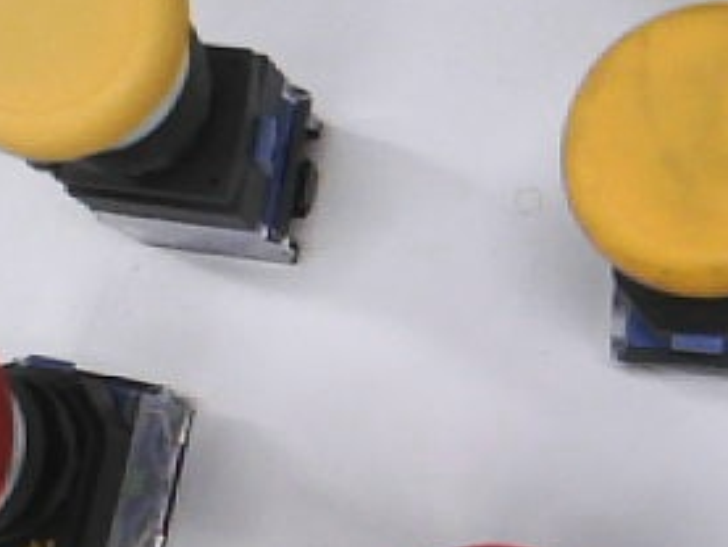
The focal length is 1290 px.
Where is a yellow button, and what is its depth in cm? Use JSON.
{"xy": [713, 127], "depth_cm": 16.3}
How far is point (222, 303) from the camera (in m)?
0.251
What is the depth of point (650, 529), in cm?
23.2
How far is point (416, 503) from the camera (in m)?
0.240
